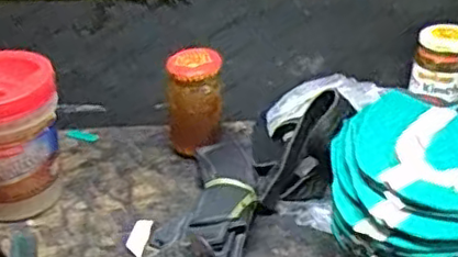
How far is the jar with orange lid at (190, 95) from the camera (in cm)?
74.9
